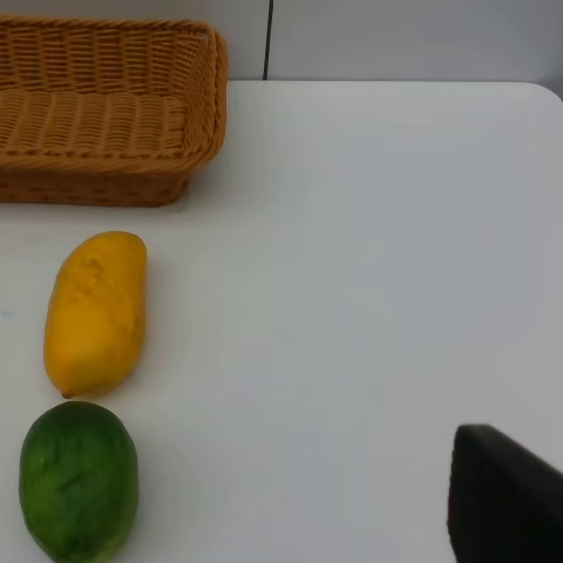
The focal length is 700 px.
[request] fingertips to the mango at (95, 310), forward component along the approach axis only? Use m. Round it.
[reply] 0.27 meters
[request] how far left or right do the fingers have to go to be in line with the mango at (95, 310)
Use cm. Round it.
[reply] 6 centimeters to the left
